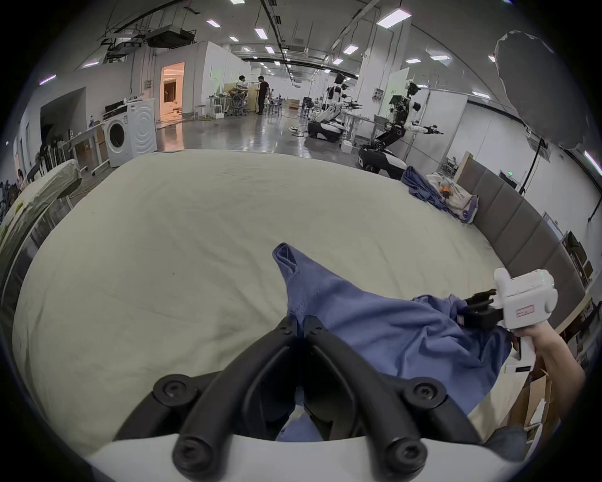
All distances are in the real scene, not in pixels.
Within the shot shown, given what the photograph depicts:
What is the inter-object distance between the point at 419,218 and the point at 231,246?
0.637 metres

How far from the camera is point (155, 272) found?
9.35 inches

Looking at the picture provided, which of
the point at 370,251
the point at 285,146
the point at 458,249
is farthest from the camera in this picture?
the point at 285,146

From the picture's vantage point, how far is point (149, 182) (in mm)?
444

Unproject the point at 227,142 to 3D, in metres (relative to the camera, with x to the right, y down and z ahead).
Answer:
(-1.242, -1.668, 2.520)

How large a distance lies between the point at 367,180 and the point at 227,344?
76.4 cm

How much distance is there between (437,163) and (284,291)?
9.876 feet

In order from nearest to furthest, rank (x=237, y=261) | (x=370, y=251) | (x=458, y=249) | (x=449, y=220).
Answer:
1. (x=237, y=261)
2. (x=370, y=251)
3. (x=458, y=249)
4. (x=449, y=220)

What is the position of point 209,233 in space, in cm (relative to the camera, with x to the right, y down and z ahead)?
(-18.4, -1.6, 32.7)

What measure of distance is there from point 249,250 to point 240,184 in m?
0.266

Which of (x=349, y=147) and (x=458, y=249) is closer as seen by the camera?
(x=458, y=249)

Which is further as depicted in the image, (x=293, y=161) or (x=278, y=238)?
(x=293, y=161)

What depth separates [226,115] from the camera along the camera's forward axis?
14.865ft

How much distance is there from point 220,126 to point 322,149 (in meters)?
2.649

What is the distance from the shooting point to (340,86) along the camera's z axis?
2654 millimetres

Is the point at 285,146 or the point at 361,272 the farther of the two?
the point at 285,146

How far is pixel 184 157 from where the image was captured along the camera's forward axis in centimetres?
62.4

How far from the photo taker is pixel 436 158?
2022 millimetres

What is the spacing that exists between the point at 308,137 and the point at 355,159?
4.219 ft

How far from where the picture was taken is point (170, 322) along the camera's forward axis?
0.190 meters

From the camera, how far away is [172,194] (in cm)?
40.7

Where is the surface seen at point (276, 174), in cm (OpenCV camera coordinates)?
(-8.6, -23.1, 57.8)

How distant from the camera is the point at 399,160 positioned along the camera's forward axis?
7.201 feet
